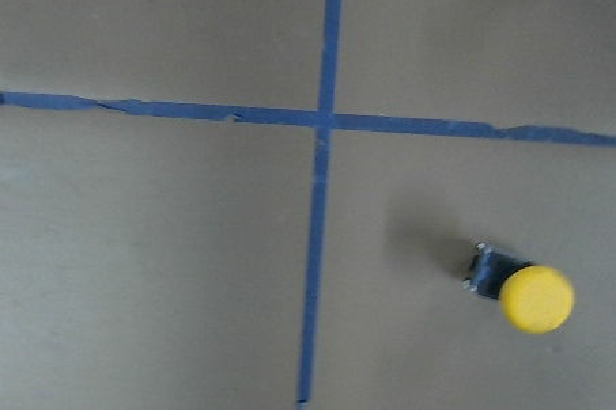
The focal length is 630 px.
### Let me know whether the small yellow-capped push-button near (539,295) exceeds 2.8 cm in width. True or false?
true

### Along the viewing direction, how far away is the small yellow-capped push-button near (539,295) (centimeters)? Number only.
35.5

